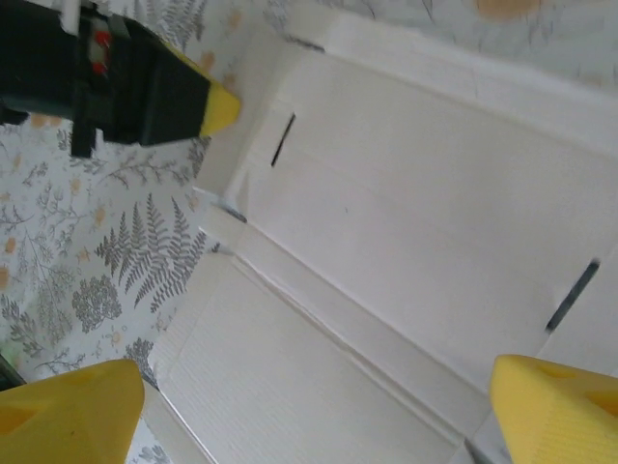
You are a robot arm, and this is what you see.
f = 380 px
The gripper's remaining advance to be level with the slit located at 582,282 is 8.6 cm.
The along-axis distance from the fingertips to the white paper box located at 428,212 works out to 13.8 cm.
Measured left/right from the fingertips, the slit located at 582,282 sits 13.4 cm to the right.
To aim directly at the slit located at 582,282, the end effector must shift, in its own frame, down.
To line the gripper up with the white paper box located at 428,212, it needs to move 6.9 cm to the right.
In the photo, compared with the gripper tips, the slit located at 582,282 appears higher.
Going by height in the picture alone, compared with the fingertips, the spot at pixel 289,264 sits higher.
